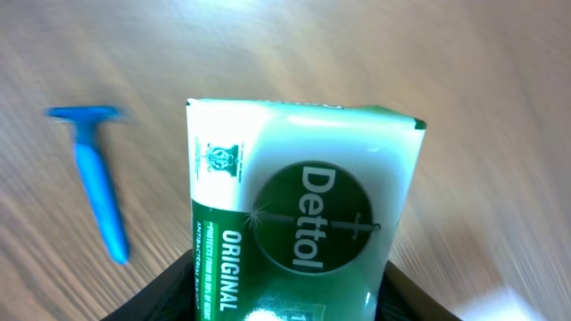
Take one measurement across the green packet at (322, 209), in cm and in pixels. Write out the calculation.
True span ≈ 4.6 cm
Endpoints: (192, 209), (401, 209)
Span in the image = 401 - 192 = 209 px
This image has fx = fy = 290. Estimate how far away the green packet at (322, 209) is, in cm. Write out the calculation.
Distance from the camera = focal length * true span / span in the image = 290 * 4.6 / 209 = 6.4 cm
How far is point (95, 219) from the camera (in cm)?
21.0
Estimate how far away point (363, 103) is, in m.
0.193
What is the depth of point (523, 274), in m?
0.240
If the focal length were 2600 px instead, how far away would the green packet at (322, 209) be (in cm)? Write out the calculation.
Distance from the camera = focal length * true span / span in the image = 2600 * 4.6 / 209 = 57.2 cm
